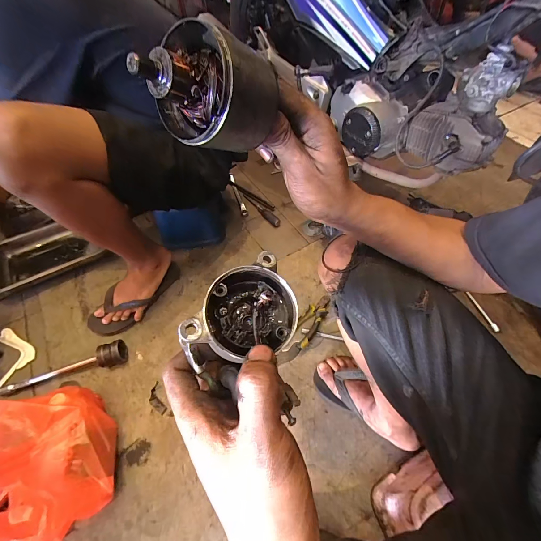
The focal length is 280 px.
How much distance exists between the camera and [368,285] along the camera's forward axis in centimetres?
32.1

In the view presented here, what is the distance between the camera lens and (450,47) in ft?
1.836

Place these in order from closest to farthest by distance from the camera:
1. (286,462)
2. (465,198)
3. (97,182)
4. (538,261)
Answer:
(286,462) < (538,261) < (97,182) < (465,198)

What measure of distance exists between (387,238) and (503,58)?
50.9 centimetres

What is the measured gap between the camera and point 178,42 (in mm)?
154

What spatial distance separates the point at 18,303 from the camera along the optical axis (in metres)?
0.841

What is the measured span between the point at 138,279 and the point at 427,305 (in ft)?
2.286

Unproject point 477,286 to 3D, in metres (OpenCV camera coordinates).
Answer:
(0.258, 0.019, 0.341)

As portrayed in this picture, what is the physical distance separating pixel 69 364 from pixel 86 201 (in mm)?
445

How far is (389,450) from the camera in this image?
23.36 inches

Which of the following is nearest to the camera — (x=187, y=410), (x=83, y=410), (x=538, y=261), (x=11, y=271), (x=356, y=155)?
(x=187, y=410)

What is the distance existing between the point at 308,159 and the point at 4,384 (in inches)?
34.86

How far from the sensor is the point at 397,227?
286 mm

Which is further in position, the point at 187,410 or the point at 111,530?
the point at 111,530

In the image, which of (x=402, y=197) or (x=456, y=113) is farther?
(x=402, y=197)

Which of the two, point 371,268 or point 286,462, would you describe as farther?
point 371,268

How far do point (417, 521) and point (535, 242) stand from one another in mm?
437

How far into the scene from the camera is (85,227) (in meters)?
0.522

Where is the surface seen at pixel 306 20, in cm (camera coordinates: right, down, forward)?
(9.9, -67.9, 73.4)

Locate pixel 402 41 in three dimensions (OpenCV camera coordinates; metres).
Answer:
(0.302, -0.519, 0.607)

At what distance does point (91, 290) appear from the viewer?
0.855 metres

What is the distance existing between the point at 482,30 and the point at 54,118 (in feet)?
2.639

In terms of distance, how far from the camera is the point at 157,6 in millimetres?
645
